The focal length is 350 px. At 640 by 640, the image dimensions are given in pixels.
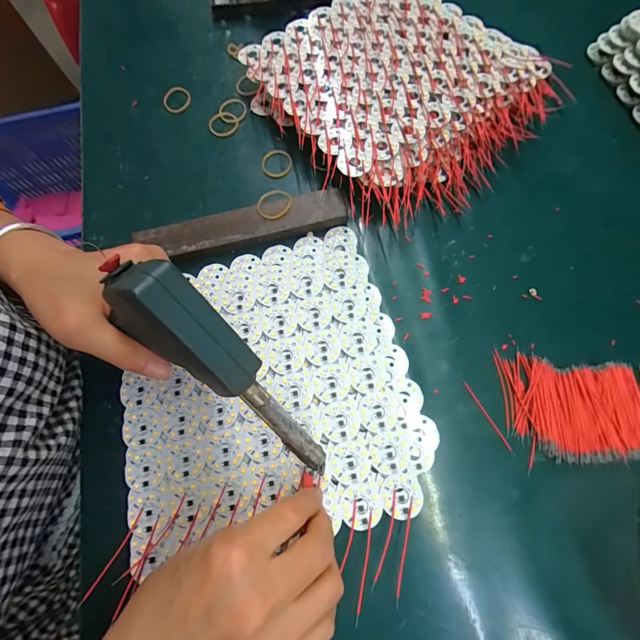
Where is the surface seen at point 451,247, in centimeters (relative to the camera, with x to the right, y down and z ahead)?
(12.4, -6.9, 33.0)

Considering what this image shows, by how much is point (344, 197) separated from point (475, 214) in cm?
12.7

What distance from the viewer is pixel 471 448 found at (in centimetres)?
27.3

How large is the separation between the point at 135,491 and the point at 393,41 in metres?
0.481

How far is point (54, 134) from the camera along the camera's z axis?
0.966 m

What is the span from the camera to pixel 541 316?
0.304 meters

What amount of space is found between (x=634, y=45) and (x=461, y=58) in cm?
17.4

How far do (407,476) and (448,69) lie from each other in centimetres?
38.3

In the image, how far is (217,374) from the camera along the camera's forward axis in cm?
18.9

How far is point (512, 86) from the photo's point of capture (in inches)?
13.38

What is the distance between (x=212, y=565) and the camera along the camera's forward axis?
172 mm

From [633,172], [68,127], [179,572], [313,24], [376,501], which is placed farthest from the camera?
[68,127]

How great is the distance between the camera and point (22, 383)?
0.211m

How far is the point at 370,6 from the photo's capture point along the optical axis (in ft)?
1.251

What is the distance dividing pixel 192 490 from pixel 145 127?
37.3cm

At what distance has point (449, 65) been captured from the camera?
34.9 centimetres

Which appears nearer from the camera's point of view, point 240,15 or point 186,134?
point 186,134

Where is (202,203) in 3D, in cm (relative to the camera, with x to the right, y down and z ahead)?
(-11.9, -11.8, 35.3)

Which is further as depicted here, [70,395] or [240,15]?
[240,15]

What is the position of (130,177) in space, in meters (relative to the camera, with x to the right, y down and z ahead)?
(-0.198, -0.149, 0.364)

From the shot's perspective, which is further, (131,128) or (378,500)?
(131,128)

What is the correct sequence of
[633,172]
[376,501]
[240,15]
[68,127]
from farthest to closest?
[68,127], [240,15], [633,172], [376,501]

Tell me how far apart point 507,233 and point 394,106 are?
162 millimetres
